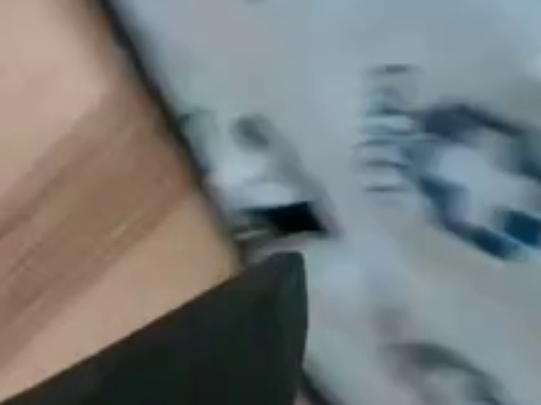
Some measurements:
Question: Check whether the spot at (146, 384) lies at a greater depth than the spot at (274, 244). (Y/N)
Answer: N

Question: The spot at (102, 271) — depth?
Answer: 6.9 inches

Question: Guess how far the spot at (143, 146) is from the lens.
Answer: 6.8 inches

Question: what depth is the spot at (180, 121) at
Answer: 6.8 inches

